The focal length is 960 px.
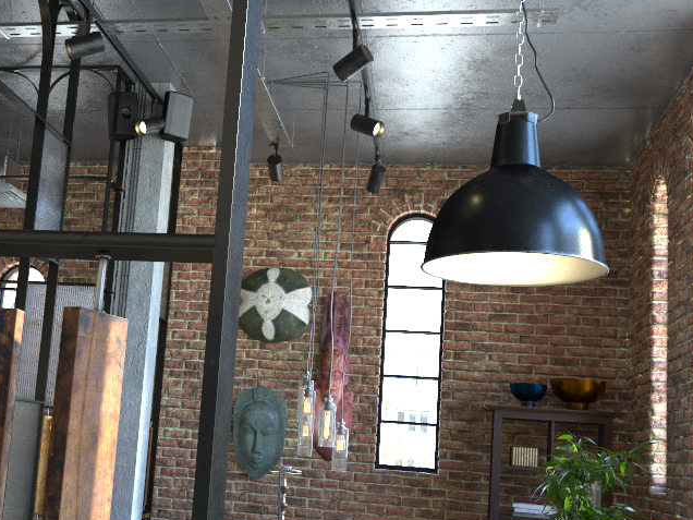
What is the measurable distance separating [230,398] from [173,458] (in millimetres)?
5761

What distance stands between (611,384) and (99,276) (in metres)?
6.10

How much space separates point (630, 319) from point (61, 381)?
20.0ft

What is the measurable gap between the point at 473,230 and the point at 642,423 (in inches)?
141

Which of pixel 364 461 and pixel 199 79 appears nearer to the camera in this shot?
pixel 199 79

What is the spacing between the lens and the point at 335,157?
676cm

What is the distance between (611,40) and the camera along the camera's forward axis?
482 centimetres

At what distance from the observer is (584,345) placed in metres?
6.48

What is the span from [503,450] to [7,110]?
3.91 metres

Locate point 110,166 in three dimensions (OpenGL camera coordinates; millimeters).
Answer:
(-1283, 514, -5137)

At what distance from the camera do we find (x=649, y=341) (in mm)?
5805

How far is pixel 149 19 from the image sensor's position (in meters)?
4.39

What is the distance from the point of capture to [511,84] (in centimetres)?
538

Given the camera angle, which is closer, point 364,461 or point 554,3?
point 554,3

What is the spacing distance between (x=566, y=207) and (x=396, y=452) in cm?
408

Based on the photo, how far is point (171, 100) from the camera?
5.26 m

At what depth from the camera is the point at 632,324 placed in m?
6.33

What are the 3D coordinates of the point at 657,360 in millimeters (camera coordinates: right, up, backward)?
(1755, -578, -5766)

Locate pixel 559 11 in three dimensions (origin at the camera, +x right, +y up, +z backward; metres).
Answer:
(0.87, 1.03, -4.22)

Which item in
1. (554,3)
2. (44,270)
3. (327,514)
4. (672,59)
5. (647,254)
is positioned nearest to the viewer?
(554,3)

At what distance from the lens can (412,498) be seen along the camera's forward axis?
6.37 meters

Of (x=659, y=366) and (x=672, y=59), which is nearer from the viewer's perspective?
(x=672, y=59)

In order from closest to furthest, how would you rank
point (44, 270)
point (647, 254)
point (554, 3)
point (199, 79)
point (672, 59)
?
point (554, 3)
point (672, 59)
point (199, 79)
point (647, 254)
point (44, 270)
